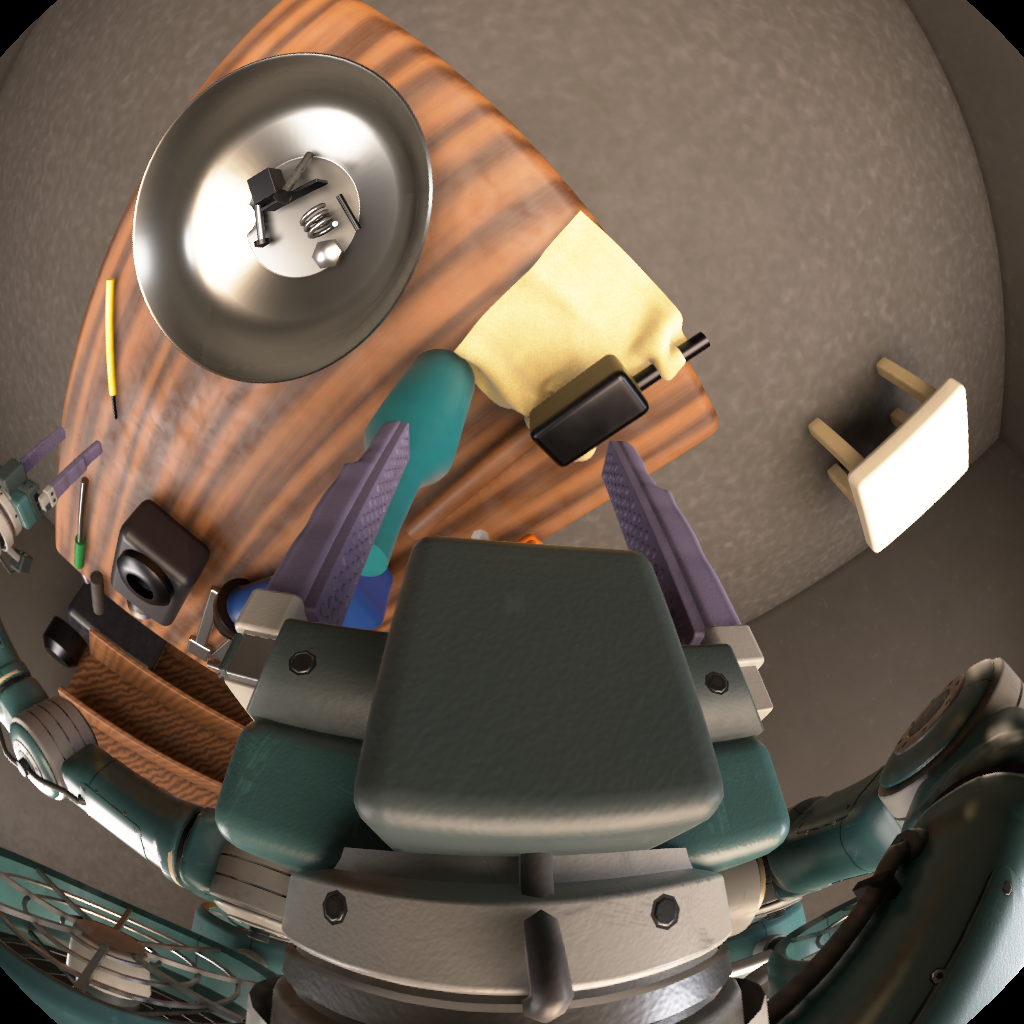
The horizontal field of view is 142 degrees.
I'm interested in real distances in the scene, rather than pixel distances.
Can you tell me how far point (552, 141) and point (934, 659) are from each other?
244.3 centimetres

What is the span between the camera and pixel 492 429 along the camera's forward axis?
431 millimetres

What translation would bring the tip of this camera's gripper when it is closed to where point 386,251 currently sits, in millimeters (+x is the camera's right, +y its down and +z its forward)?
(-105, -195, 125)

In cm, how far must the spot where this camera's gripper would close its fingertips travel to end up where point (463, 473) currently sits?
29.0

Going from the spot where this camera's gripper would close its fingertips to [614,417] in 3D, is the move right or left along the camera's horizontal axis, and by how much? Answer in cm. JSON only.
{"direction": "right", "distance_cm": 8.7}

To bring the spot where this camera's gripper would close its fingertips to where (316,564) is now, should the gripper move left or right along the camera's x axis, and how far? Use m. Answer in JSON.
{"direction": "left", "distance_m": 0.043}

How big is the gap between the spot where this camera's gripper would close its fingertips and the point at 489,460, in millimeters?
259

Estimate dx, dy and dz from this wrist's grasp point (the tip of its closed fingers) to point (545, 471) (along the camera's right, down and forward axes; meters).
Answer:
(0.039, -0.020, 0.299)

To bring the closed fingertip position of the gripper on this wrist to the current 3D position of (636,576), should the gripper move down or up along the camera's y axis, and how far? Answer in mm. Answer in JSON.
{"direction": "down", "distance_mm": 34}

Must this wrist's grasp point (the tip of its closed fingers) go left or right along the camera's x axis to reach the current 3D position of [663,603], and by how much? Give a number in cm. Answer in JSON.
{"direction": "right", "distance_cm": 1.9}

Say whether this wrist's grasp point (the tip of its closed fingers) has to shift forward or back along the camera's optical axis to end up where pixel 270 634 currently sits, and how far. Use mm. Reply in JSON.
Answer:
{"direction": "back", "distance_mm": 99}

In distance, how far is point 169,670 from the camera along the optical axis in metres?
1.557

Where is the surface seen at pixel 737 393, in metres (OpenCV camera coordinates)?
(0.733, -0.385, 1.168)

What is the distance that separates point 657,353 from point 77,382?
0.772 metres

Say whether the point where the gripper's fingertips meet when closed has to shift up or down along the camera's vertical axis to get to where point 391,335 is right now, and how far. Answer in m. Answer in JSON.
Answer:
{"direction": "up", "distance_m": 0.145}

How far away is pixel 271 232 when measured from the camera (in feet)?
0.916

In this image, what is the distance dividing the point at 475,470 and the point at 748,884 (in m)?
0.450

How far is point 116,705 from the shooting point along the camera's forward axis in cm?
119.5

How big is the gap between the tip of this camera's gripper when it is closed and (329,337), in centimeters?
25.0

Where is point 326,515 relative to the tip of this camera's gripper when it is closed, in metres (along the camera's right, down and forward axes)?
(-0.048, 0.027, -0.064)
